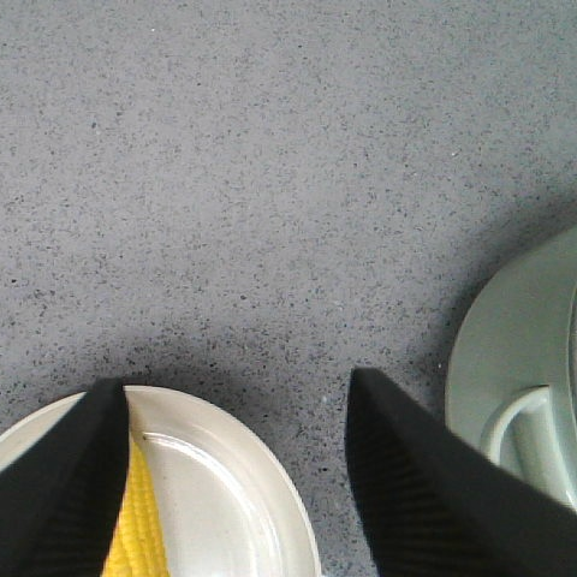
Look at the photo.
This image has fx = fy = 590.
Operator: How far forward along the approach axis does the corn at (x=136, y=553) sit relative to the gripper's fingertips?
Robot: about 0.106 m
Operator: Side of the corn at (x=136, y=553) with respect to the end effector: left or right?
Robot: left
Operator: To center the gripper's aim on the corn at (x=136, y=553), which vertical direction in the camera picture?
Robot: down
